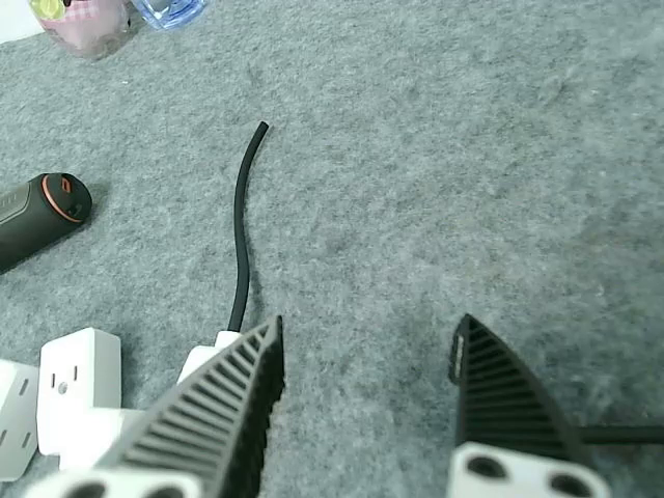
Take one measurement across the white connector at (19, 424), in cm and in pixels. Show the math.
Real size ≈ 5.2 cm
Endpoints: (19, 363), (19, 477)
Apparent size = 477 - 363 = 114 px
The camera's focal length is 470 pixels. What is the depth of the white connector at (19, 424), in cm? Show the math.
Depth = focal length * real size / apparent size = 470 * 5.2 / 114 = 21.4 cm
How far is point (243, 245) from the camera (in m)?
0.23
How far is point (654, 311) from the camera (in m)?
0.16
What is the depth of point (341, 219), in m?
0.22
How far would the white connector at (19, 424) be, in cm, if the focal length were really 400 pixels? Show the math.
Depth = focal length * real size / apparent size = 400 * 5.2 / 114 = 18.2 cm
